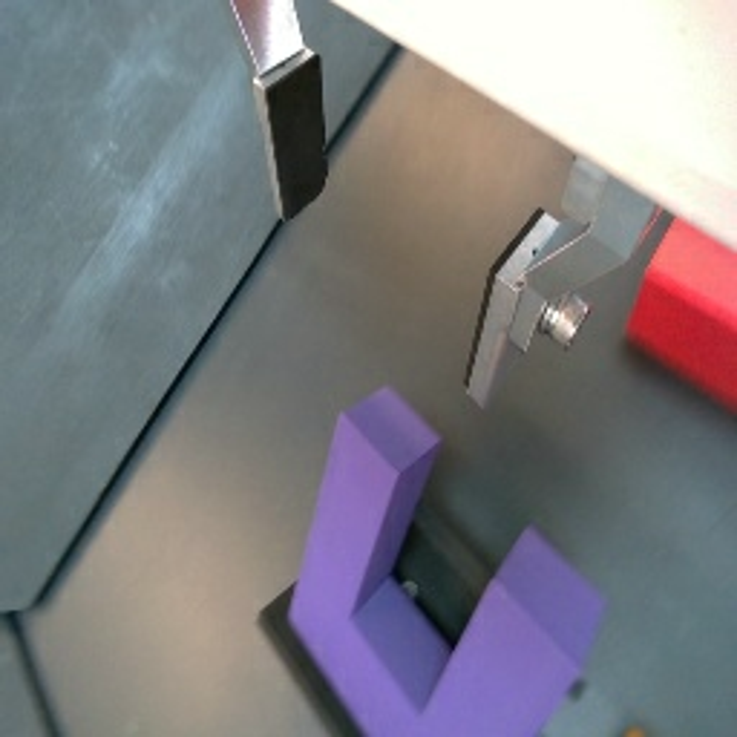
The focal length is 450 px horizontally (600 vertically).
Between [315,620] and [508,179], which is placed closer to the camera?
[315,620]

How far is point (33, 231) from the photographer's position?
28.6 centimetres

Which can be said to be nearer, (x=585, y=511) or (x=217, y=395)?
(x=585, y=511)

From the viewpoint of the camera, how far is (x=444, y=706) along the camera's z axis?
165 mm

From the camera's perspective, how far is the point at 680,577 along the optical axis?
0.664ft

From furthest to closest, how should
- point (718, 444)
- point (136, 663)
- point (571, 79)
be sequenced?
point (136, 663)
point (718, 444)
point (571, 79)

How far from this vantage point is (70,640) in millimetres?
298

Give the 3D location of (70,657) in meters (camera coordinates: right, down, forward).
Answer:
(-0.192, 0.144, 0.294)

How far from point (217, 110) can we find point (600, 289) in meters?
0.259

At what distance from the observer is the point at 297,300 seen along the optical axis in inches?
12.23

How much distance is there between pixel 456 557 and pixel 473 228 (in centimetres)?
15.9

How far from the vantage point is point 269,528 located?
273 mm

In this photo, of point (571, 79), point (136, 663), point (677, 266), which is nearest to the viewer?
point (571, 79)

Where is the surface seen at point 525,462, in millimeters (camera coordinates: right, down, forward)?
(87, 37, 237)

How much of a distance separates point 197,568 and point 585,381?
0.244 meters

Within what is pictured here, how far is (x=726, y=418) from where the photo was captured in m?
0.213

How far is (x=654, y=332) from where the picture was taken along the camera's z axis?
8.47 inches

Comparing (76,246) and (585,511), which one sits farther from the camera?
(76,246)

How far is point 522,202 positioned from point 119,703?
1.115 ft

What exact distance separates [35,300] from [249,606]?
0.664 ft

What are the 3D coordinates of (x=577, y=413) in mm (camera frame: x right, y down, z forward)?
(114, 18, 235)

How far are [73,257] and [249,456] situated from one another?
152 millimetres

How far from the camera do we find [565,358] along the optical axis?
244 mm
